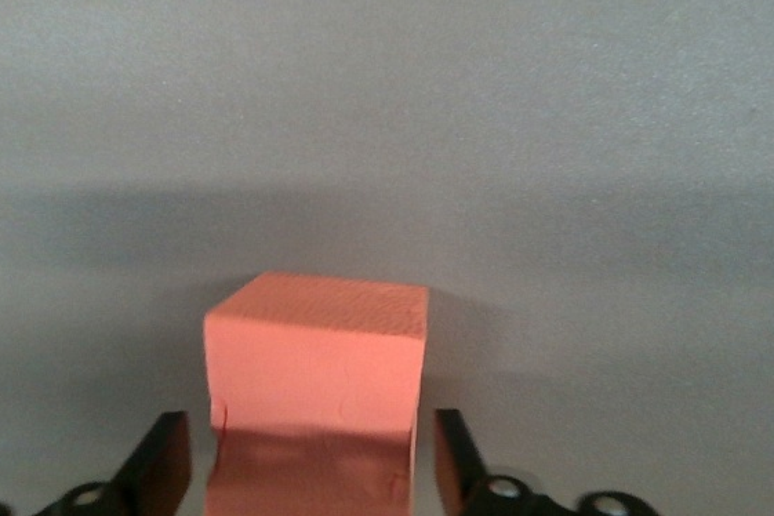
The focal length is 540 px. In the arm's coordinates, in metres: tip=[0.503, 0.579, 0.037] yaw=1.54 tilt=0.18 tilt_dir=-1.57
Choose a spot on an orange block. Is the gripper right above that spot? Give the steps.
Orange block: pixel (318, 362)
Spot straight below the gripper: (311, 428)
Gap right in the image ≈ 0.007 m
Gap up in the image ≈ 0.028 m
Image right, in the arm's axes = (cos(yaw), sin(yaw)) = (cos(1.54), sin(1.54)) = (0.031, 1.000)
Image up, in the arm's axes = (-sin(yaw), cos(yaw)) = (-1.000, 0.031)
Move = gap right × image right + gap up × image up = 0.007 × (0.031, 1.000) + 0.028 × (-1.000, 0.031) = (-0.028, 0.008) m
Target = tip + move = (0.503, 0.579) + (-0.028, 0.008) = (0.475, 0.587) m
Length of the move = √((-0.028)² + 0.008²) = 0.029 m
Lined up (within 0.02 m)? 0.029 ≥ 0.02, so no
